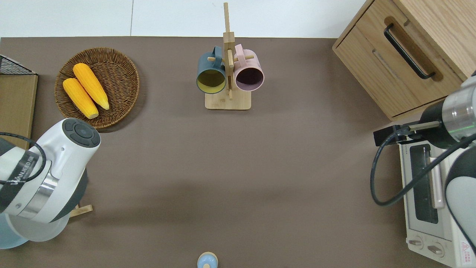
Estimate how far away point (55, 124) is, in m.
0.452
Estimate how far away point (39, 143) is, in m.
0.453
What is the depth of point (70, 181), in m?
0.428
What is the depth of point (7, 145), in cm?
38.9
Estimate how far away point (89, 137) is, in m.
0.463
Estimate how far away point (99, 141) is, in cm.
48.2
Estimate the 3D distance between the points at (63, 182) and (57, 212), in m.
0.048
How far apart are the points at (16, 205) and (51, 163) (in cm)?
7.5
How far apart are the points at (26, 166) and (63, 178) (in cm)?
5.1
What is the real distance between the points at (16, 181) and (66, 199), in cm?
7.2
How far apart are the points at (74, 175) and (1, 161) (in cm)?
9.7
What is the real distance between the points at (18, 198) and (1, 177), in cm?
3.9
